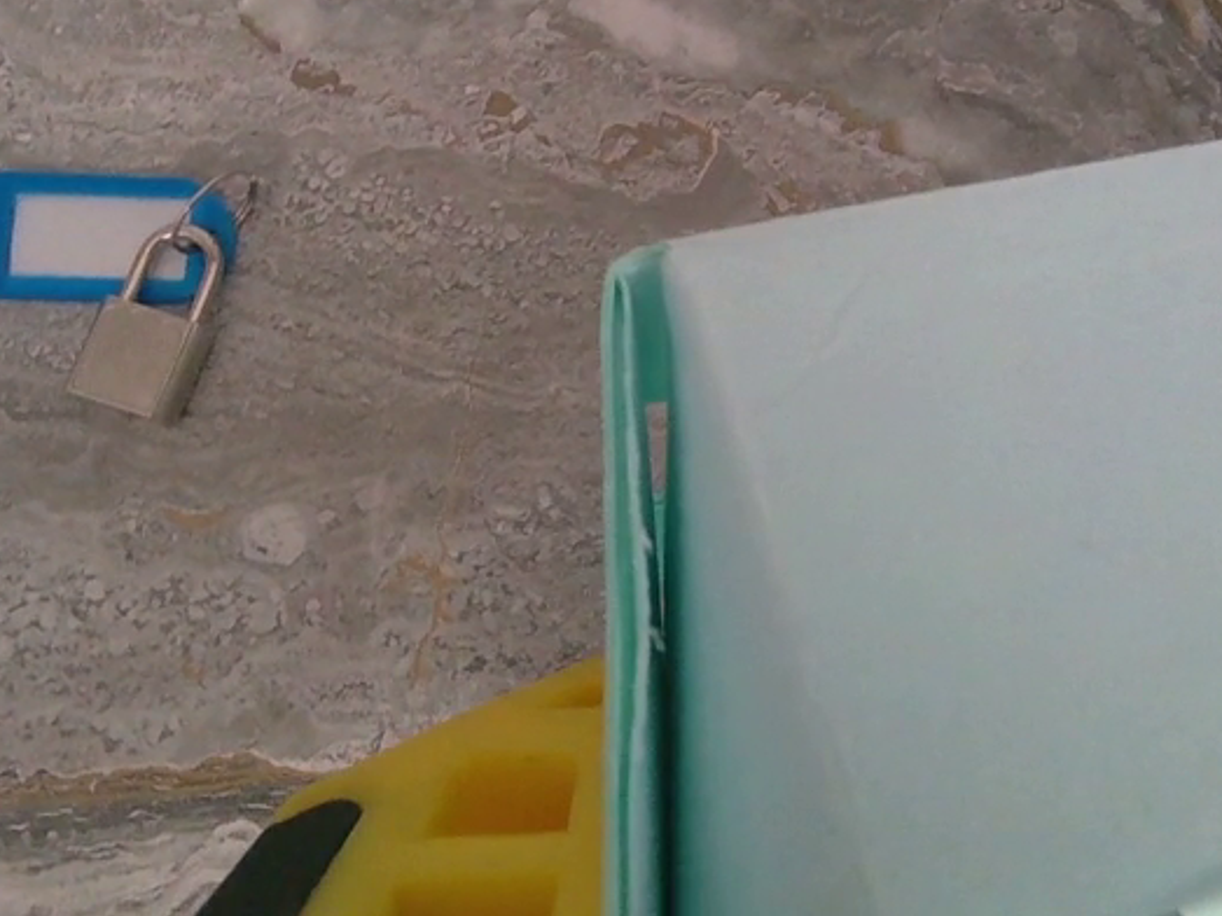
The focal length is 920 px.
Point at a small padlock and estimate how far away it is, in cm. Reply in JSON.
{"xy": [139, 363], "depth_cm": 14.9}
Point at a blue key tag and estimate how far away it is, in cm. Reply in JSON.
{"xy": [19, 234], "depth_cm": 15.6}
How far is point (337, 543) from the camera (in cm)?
15.2
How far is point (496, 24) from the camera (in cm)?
17.3
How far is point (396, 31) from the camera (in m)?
0.171
